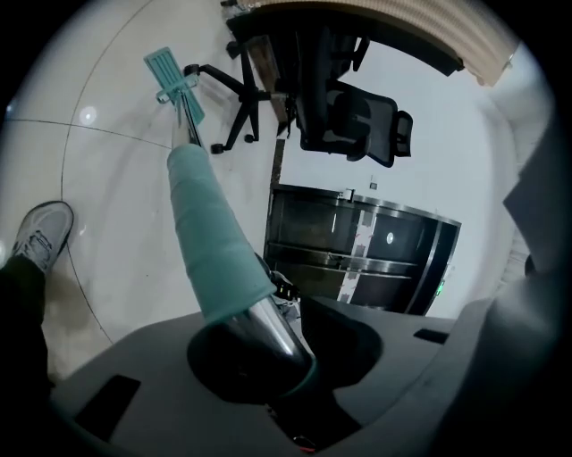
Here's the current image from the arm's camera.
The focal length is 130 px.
### Tell me the distance between the spot at <323, 184> and the spot at <378, 282>. Give it in feet. A rough figure will do.
6

### depth of the spot at <376, 153>
Give it in feet. A rough figure will do.
2

### Let me know the depth of the spot at <378, 282>. Give it in feet. A rough figure will do.
6

### Next, the distance between the spot at <274, 186> and the spot at <376, 153>. Give it in feet. A rough figure will do.
4

